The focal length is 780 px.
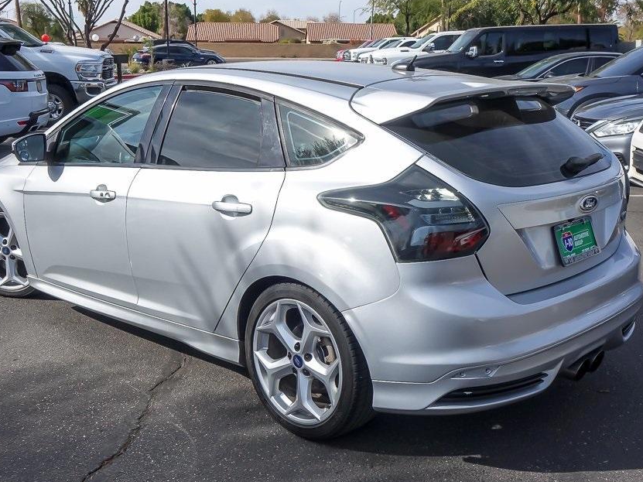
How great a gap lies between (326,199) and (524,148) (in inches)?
37.6

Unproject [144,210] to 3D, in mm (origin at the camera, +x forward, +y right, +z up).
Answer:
(3973, -909, 155)

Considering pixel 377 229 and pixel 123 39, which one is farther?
pixel 123 39

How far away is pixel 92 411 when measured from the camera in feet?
12.5

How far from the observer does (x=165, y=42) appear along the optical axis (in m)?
36.2

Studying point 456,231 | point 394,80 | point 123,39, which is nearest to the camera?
point 456,231

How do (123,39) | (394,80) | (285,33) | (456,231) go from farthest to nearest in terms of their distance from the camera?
(285,33), (123,39), (394,80), (456,231)

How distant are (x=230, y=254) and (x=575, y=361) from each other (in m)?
1.59

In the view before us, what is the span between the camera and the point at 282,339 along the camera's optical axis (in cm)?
348

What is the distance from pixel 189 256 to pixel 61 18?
3247 cm

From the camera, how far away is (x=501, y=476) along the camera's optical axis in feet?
10.6

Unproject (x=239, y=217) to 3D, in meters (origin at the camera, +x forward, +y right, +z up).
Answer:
(3.55, -0.38, 0.11)

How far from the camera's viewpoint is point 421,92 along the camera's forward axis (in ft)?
11.4

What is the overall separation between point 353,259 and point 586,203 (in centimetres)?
112

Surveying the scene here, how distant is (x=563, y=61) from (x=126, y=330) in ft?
43.2

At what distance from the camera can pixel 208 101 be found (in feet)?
13.1

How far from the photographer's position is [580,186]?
11.4ft

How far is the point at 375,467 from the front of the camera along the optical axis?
10.8ft

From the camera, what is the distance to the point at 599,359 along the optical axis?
370cm

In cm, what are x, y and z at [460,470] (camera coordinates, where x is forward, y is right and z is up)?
(327, 58, -96)

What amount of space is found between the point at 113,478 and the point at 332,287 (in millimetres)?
1213

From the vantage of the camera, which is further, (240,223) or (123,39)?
(123,39)

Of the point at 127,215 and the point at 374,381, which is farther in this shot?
the point at 127,215
